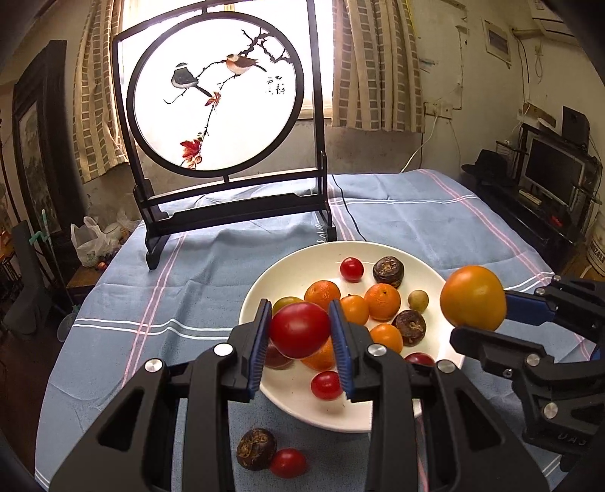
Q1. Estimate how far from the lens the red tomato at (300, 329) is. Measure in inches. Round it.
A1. Roughly 4in.

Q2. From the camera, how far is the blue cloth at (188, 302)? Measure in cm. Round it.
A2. Roughly 29cm.

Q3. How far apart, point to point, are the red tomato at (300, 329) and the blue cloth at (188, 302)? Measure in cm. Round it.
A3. Roughly 25cm.

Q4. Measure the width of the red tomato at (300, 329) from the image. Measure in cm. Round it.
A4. Roughly 3cm.

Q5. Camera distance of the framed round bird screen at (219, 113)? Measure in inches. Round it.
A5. Roughly 12in.

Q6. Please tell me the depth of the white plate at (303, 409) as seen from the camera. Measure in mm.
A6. Roughly 163mm.

